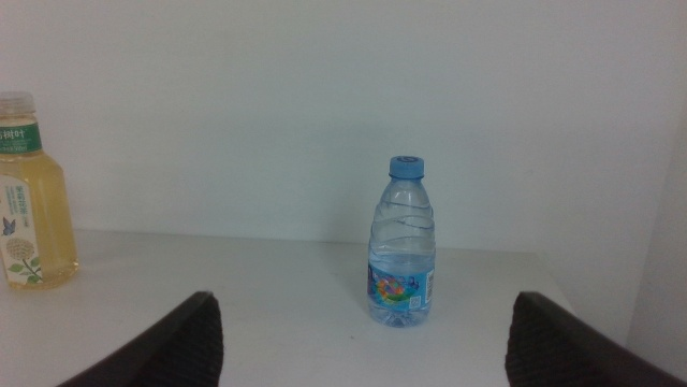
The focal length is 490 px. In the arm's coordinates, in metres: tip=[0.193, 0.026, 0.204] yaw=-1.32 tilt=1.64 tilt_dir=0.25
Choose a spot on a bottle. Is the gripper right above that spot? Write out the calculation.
Bottle: at (402, 251)
Where the gripper would land: below the image
Gap right in the image ≈ 0.051 m
Gap up in the image ≈ 0.320 m
Image right, in the arm's axes = (cos(yaw), sin(yaw)) = (cos(-1.32), sin(-1.32)) = (0.248, -0.969)
Image up, in the arm's axes = (-sin(yaw), cos(yaw)) = (0.969, 0.248)
Move = gap right × image right + gap up × image up = 0.051 × (0.248, -0.969) + 0.320 × (0.969, 0.248) = (0.323, 0.030) m
Target = tip + move = (0.193, 0.026) + (0.323, 0.030) = (0.516, 0.056) m
Distance to move = √(0.323² + 0.030²) = 0.324 m
Lined up (within 0.02 m)? 0.324 ≥ 0.02, so no
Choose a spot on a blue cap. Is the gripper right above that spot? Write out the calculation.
Blue cap: at (406, 166)
Where the gripper would land: below the image
Gap right in the image ≈ 0.050 m
Gap up in the image ≈ 0.323 m
Image right, in the arm's axes = (cos(yaw), sin(yaw)) = (cos(-1.32), sin(-1.32)) = (0.248, -0.969)
Image up, in the arm's axes = (-sin(yaw), cos(yaw)) = (0.969, 0.248)
Move = gap right × image right + gap up × image up = 0.050 × (0.248, -0.969) + 0.323 × (0.969, 0.248) = (0.325, 0.032) m
Target = tip + move = (0.193, 0.026) + (0.325, 0.032) = (0.518, 0.058) m
Distance to move = √(0.325² + 0.032²) = 0.327 m
Lined up (within 0.02 m)? 0.327 ≥ 0.02, so no
